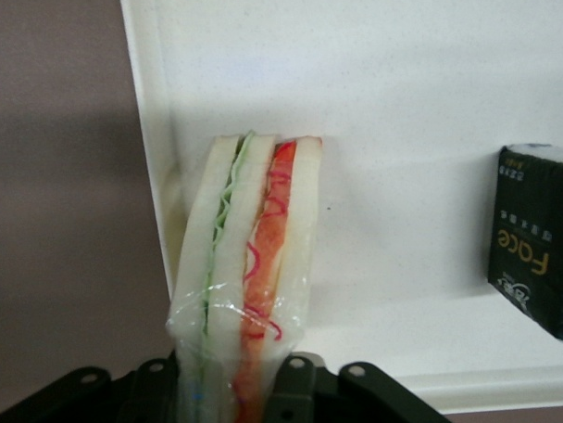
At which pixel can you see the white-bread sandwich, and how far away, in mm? column 251, row 284, 116 millimeters
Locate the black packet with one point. column 532, row 267
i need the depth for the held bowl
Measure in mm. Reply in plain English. I can't spot any held bowl.
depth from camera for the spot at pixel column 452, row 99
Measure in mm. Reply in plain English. Roughly 168 millimeters from the viewpoint.
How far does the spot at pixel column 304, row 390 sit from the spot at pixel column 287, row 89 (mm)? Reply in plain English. Somewhere around 126 millimeters.
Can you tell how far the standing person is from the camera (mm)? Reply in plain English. I don't see the standing person anywhere in the frame.
